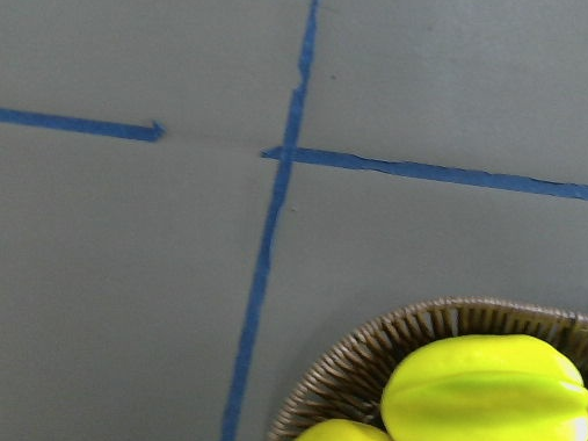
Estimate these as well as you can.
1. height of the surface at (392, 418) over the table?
0.060 m
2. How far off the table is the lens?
0.343 m
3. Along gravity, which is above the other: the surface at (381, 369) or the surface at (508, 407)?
the surface at (508, 407)
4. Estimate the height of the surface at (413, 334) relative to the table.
0.034 m
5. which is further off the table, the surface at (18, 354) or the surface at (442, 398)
the surface at (442, 398)
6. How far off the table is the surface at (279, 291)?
0.000 m
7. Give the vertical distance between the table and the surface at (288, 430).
0.041 m
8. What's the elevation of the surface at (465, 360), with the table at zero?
0.063 m
